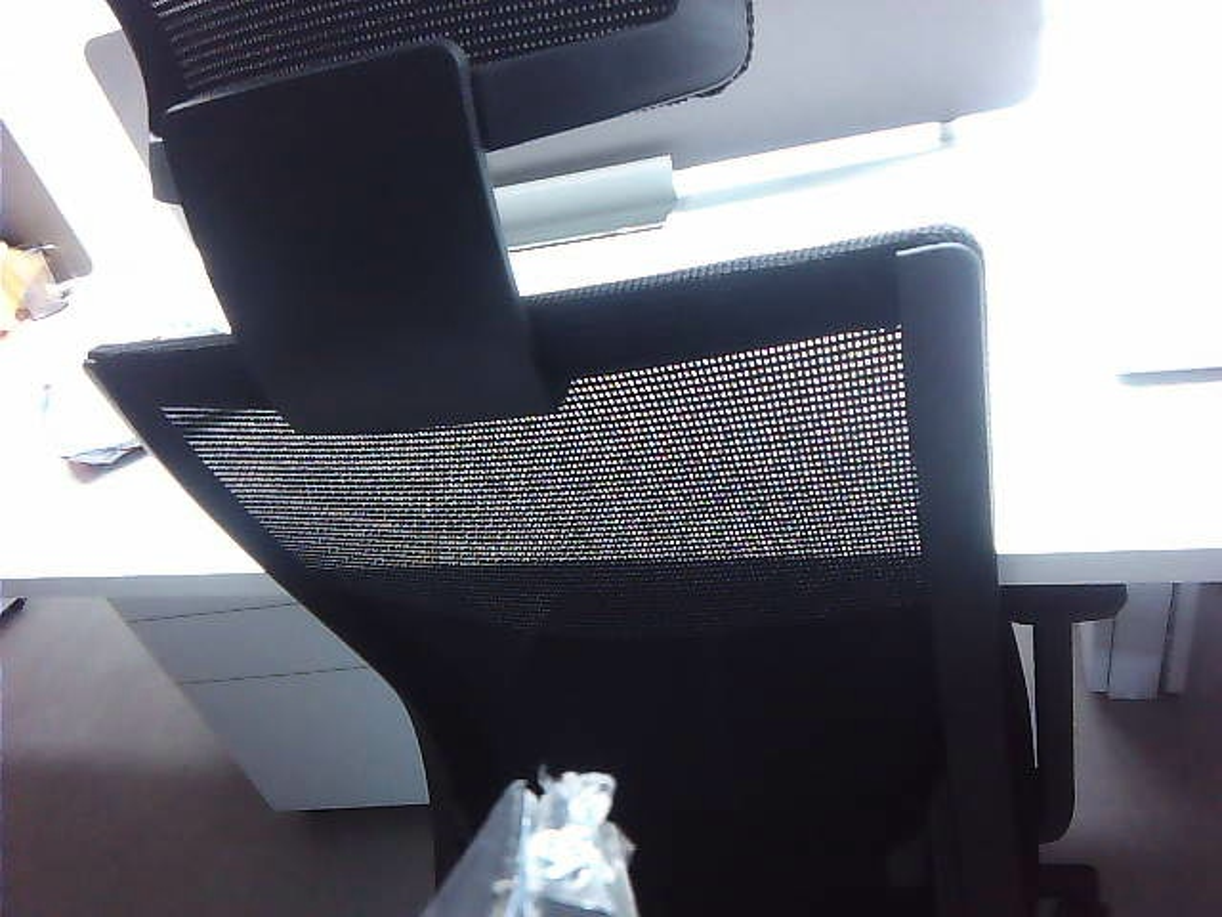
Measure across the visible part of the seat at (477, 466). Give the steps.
Physical size ≈ 69.9 cm
Edges: (90, 360), (1066, 628)
Apparent size = √((1066 − 90)² + (628 − 360)²) = 1012 px
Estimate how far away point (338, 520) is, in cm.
52.4
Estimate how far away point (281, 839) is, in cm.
142.3
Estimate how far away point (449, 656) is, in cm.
62.5
